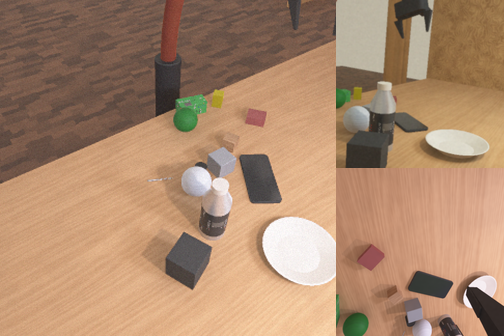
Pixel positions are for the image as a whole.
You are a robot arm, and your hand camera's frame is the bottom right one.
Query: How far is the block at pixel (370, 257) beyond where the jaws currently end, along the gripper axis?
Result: I'd say 21.2 centimetres.
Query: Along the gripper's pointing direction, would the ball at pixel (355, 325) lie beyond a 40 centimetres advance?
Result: Nope
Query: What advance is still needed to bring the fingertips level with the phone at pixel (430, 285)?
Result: That'd be 28.0 centimetres.
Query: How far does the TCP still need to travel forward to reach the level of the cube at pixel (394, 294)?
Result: Looks like 22.3 centimetres.
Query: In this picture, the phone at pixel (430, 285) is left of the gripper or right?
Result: From what I can see, right.
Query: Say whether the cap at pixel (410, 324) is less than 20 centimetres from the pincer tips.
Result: Nope
